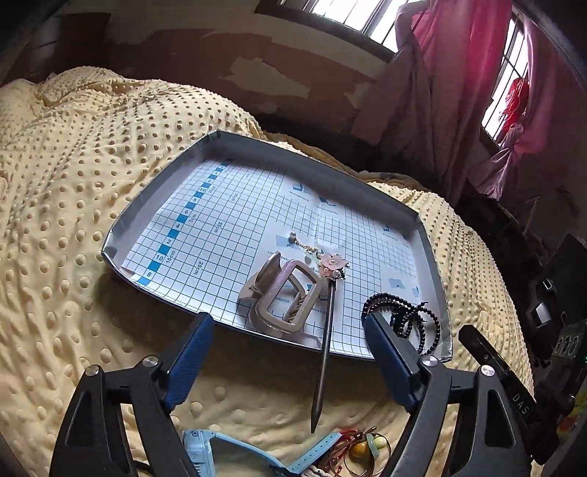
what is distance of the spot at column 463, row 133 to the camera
About 0.673 meters
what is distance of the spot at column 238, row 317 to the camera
About 0.174 meters
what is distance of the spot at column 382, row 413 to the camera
About 0.156 meters
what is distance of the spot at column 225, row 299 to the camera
About 0.180 meters
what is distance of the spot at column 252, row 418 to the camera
About 0.127 meters
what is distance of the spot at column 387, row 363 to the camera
About 0.085 meters
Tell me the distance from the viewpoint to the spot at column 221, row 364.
About 0.148 meters
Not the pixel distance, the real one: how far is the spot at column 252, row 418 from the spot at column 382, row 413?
About 0.118 meters
